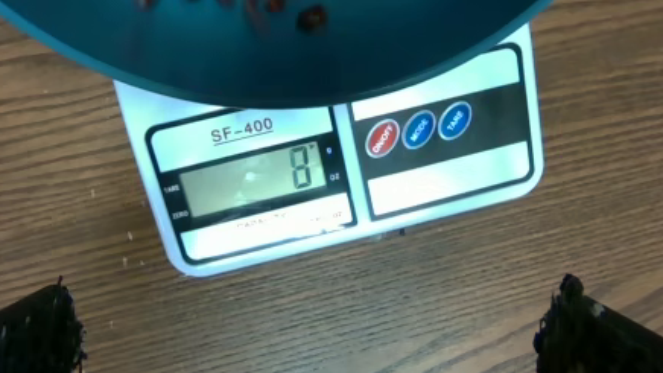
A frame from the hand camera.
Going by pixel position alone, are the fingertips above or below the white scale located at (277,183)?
below
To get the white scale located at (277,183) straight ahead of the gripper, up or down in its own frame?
down
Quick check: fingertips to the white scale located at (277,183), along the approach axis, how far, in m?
about 0.090 m
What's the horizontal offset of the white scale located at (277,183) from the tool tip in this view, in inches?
0.6 in to the left
